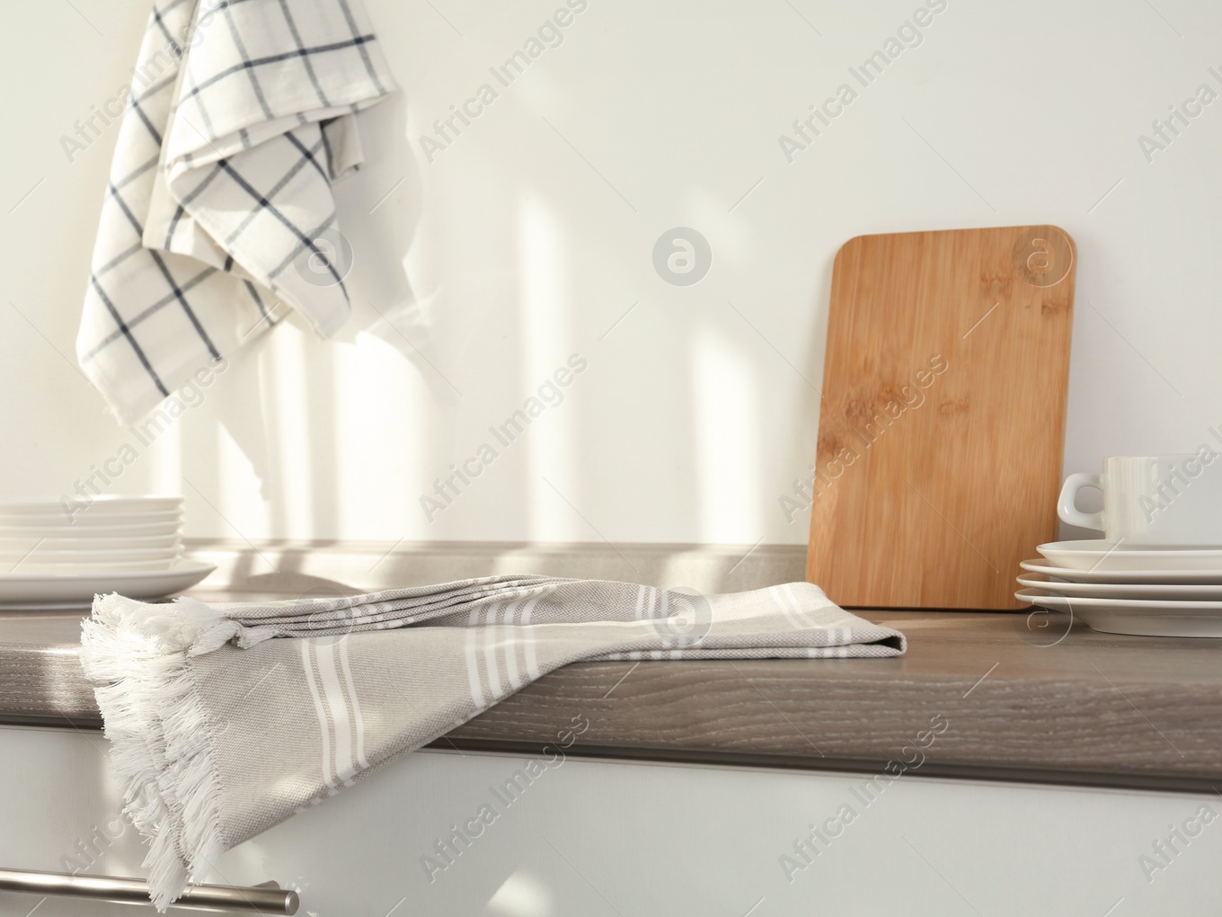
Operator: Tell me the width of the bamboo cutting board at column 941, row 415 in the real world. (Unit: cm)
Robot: Approximately 18.1 centimetres
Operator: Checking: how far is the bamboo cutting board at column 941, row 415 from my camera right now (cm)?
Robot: Approximately 111.1 centimetres
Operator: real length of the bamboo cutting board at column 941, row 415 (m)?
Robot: Approximately 0.286 metres
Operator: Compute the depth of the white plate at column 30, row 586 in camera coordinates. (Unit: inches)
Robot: Approximately 43.8 inches
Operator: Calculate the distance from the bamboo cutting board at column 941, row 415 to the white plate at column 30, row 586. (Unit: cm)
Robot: Approximately 69.1 centimetres
